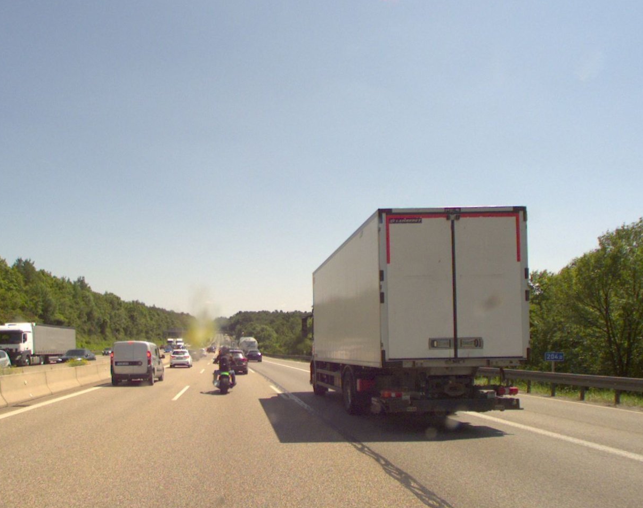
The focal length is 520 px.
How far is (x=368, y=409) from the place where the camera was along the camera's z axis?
11.1 meters

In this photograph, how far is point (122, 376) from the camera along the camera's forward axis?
1909cm

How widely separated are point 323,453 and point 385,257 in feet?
11.1

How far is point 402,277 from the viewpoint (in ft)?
29.7

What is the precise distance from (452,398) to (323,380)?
291 inches

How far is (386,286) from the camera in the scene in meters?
8.98

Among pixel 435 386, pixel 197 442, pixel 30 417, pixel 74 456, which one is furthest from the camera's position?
pixel 30 417

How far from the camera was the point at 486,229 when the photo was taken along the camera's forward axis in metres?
9.44

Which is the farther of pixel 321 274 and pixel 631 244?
pixel 631 244

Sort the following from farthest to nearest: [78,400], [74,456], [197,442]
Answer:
1. [78,400]
2. [197,442]
3. [74,456]

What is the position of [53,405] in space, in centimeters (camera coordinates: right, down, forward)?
(-736, 402, 1270)

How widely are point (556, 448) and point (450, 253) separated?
133 inches

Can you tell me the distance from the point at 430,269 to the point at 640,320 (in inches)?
633

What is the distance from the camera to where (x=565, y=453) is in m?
7.71

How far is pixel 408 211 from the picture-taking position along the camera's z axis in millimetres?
9227

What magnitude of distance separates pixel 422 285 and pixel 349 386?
3.67 metres

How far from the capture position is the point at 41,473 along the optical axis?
552cm

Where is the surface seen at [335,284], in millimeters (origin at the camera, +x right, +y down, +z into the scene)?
(273, 772, 13277)

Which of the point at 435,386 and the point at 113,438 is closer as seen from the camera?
the point at 113,438

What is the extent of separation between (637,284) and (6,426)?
2363cm

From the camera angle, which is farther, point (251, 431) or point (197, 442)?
point (251, 431)

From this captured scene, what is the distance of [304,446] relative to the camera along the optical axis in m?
7.83

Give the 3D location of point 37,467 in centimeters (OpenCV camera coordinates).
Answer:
(-368, 268, 585)
